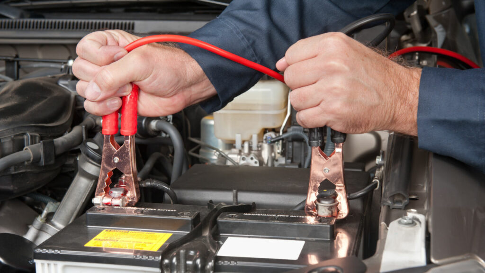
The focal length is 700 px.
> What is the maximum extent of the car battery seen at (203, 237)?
0.239 m
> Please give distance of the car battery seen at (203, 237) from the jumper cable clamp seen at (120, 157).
0.107 m
